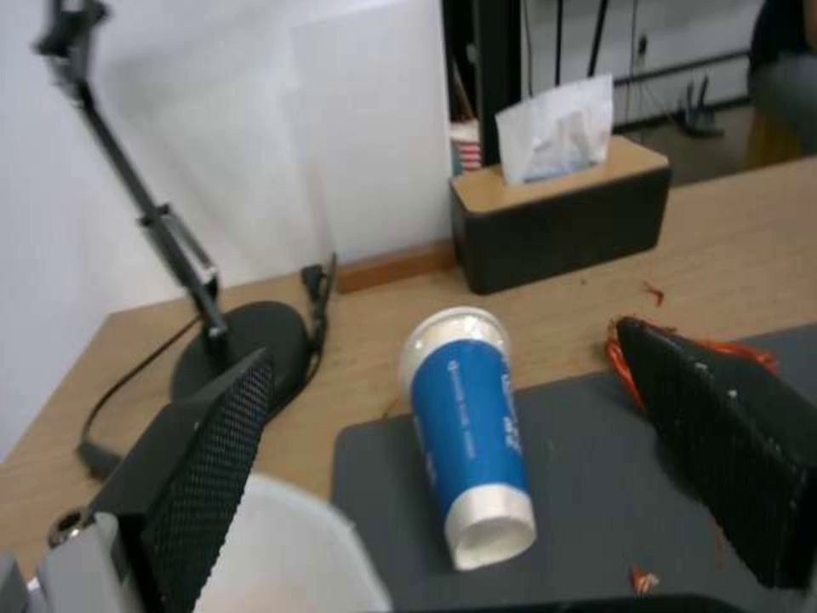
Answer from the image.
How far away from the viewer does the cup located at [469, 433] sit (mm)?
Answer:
The camera is separated from the cup located at [469, 433] by 264 mm.
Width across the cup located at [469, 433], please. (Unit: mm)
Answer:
The cup located at [469, 433] is roughly 68 mm across.
